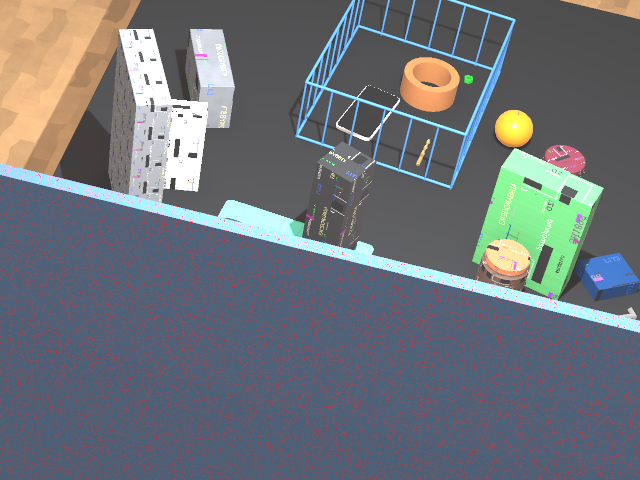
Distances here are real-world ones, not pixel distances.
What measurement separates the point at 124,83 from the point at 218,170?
33.8 cm

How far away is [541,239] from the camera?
2.554 meters

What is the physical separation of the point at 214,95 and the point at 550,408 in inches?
41.30

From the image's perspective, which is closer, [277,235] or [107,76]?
[277,235]

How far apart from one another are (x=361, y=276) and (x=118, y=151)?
2.657ft

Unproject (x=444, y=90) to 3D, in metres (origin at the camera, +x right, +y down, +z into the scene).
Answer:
(0.237, -0.285, 2.915)

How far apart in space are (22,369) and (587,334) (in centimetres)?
77.7

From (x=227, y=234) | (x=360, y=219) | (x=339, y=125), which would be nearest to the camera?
(x=227, y=234)

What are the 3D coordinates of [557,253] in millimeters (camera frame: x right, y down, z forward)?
(397, 23, 2556)

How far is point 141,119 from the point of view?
92.98 inches

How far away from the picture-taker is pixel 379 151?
9.290 ft

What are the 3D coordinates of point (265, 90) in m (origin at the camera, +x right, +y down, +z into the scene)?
(-0.104, -0.284, 2.910)

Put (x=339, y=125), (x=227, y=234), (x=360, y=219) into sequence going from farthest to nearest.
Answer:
(x=339, y=125) > (x=360, y=219) > (x=227, y=234)

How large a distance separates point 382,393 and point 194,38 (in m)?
1.061

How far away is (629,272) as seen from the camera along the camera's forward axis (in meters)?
2.655

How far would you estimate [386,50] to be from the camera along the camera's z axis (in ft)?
10.037

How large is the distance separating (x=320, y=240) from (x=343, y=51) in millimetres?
596

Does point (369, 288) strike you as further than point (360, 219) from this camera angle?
No

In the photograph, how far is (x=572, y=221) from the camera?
8.207ft

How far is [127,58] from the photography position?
2417 mm

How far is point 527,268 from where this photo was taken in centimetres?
253.3

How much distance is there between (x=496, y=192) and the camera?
2541mm

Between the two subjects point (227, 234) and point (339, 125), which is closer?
point (227, 234)
